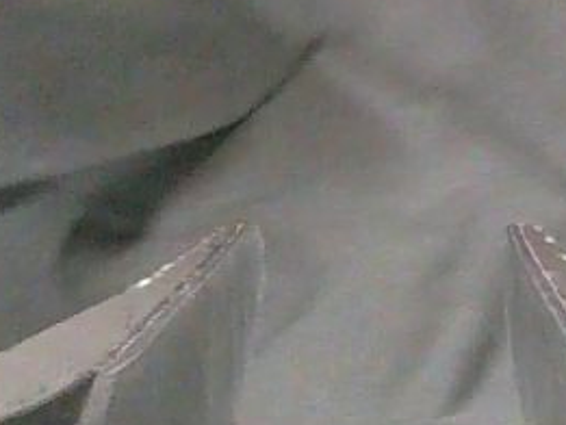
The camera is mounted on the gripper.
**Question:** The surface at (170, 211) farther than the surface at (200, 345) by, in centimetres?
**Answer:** 11.0

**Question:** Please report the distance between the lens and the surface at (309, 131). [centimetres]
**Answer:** 22.1

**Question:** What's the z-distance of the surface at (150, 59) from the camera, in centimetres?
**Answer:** 21.4

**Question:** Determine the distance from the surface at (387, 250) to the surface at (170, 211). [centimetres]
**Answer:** 5.8

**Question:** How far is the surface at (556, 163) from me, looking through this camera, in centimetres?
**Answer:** 22.5

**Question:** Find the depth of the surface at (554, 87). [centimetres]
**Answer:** 21.8

